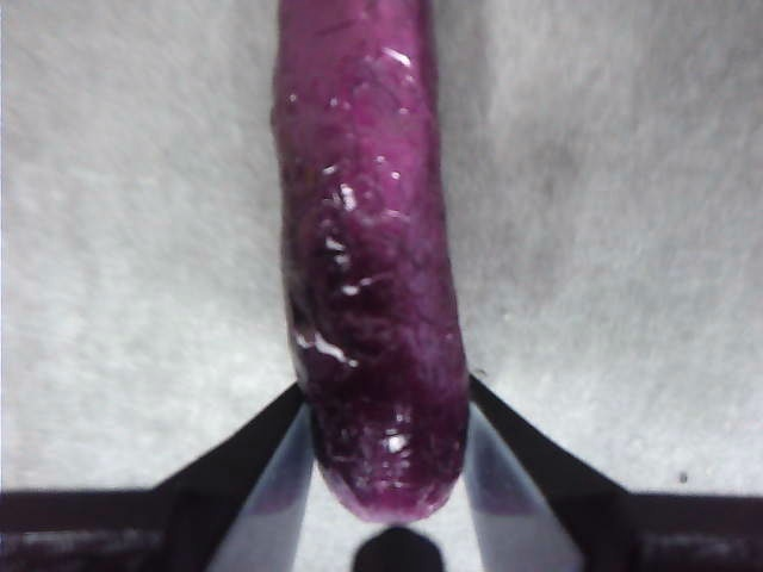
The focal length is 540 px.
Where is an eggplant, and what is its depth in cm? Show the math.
Pixel: (371, 299)
Opposite edges: (282, 267), (446, 250)
Size in the image = √((446 - 282)² + (267 - 250)²) = 165 px
Physical size ≈ 3.2 cm
Distance = focal length × physical size / size in the image = 540 × 3.2 / 165 = 10.5 cm
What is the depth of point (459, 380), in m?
0.108
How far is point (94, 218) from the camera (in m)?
0.148
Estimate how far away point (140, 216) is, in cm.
14.6
